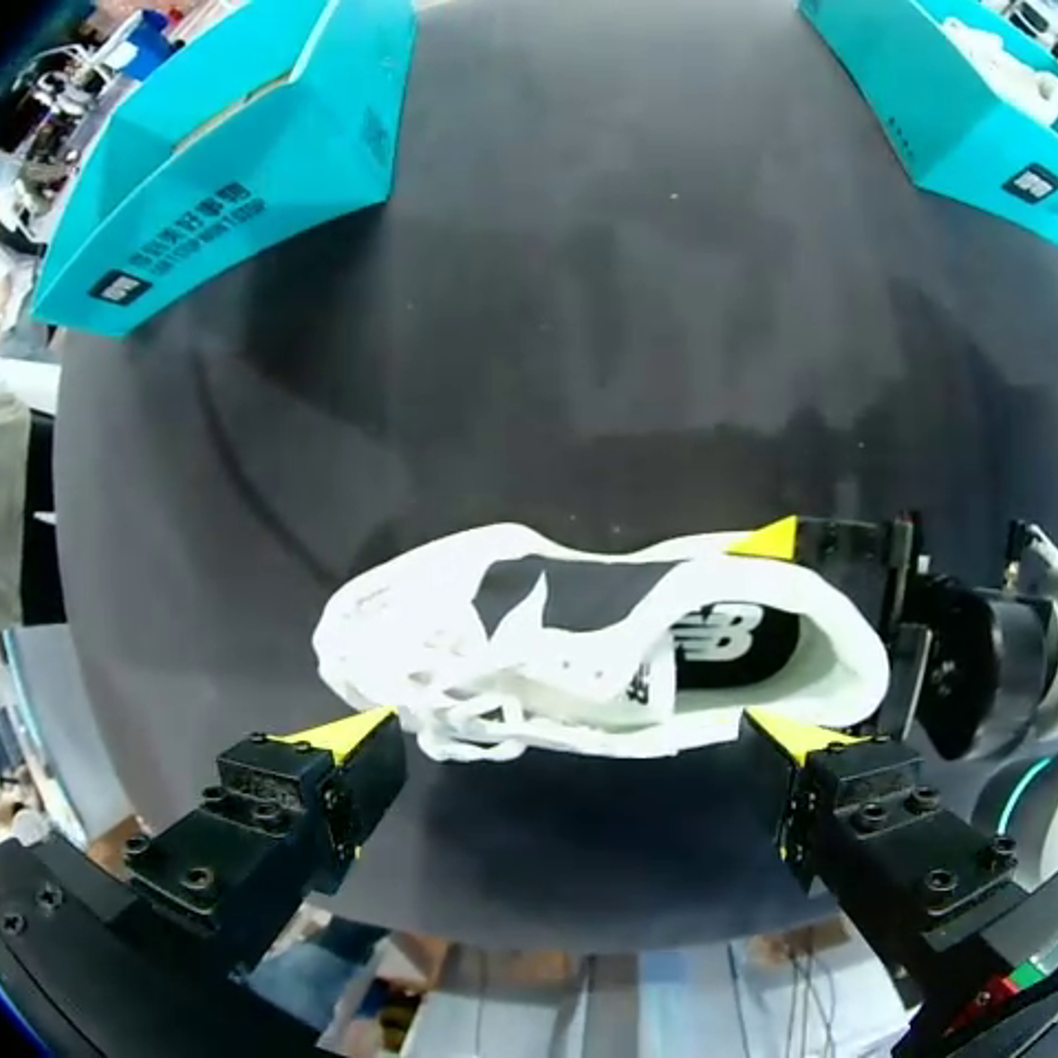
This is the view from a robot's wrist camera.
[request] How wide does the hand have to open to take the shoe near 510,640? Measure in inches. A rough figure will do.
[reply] about 3 in
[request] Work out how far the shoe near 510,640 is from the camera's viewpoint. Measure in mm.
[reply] about 190 mm
